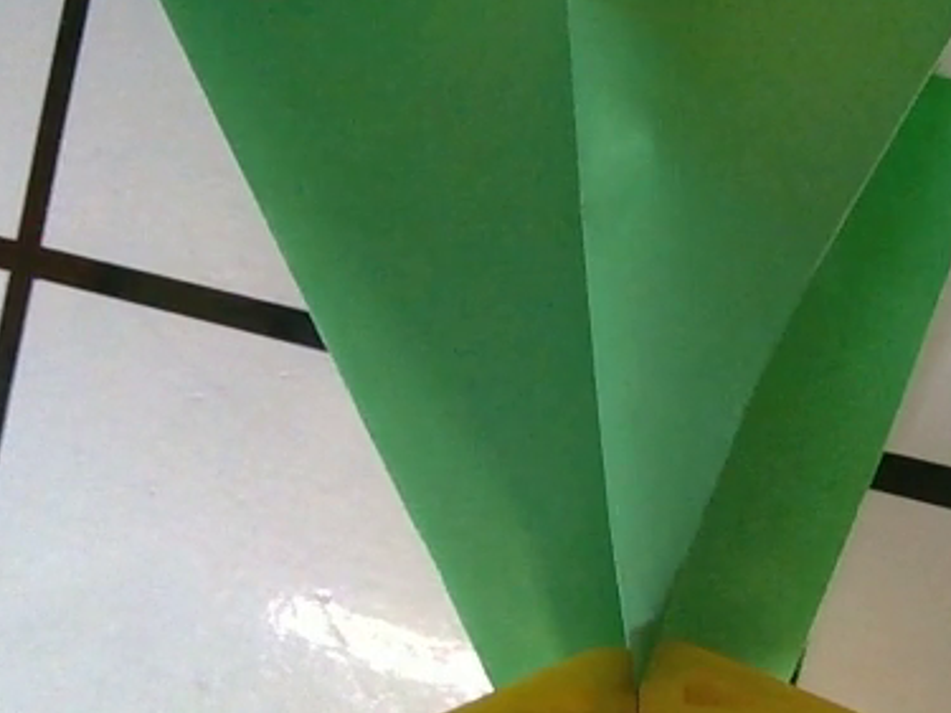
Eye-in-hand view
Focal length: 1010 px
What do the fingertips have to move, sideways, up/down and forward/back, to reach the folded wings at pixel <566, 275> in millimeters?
7 mm left, then 30 mm up, then 30 mm forward
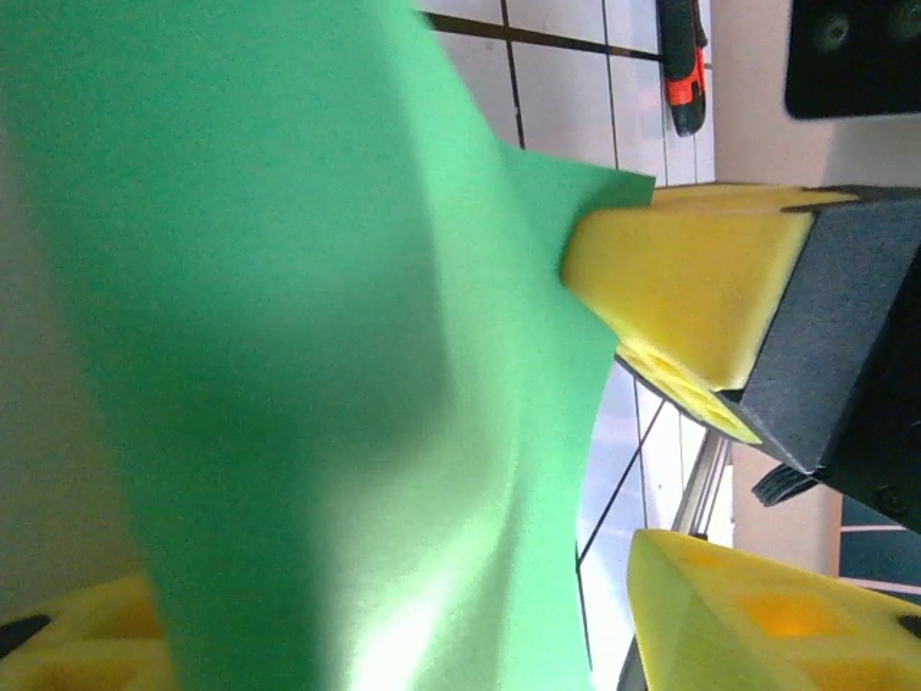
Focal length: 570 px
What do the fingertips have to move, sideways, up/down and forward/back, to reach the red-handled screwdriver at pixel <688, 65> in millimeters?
132 mm right, then 74 mm up, then 301 mm forward
